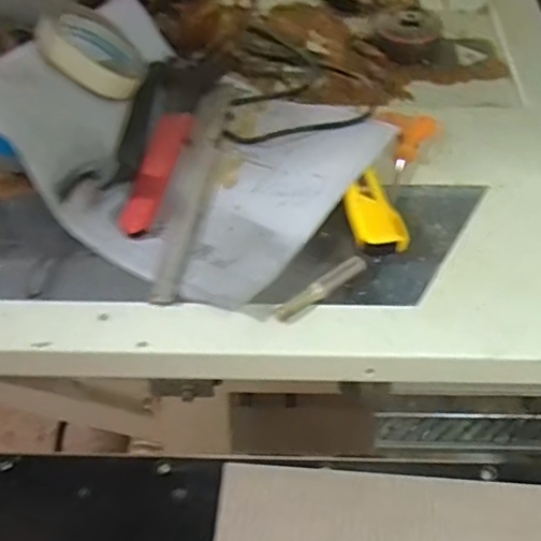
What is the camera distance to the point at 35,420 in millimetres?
1593

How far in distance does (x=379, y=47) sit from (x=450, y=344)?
343 mm

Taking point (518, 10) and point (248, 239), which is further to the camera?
point (518, 10)

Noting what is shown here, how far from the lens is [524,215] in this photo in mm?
474

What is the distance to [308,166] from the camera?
49.0cm

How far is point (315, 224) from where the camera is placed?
1.485 ft

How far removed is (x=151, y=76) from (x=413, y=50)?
0.24 metres

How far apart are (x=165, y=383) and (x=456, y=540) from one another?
0.46 meters

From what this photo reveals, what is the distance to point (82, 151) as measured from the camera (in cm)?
47.6

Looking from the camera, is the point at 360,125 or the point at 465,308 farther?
the point at 360,125

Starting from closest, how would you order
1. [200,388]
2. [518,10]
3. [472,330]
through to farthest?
[472,330], [518,10], [200,388]

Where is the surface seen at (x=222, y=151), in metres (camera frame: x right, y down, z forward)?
(-0.037, -0.090, 0.511)

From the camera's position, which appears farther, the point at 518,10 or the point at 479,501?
the point at 518,10

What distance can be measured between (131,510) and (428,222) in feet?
0.99

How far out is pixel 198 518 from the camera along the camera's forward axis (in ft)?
1.46

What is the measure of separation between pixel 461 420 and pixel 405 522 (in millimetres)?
107

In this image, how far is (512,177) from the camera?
0.50 meters

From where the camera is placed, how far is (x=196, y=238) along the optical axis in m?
0.45

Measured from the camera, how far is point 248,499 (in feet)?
1.44

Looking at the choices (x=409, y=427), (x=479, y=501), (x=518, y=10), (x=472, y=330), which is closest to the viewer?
(x=472, y=330)

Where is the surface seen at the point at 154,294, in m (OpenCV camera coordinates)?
(-0.076, 0.017, 0.415)

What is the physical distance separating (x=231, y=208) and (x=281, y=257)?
6.1cm

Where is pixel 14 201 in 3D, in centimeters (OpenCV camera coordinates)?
(-18.9, -4.9, 47.9)
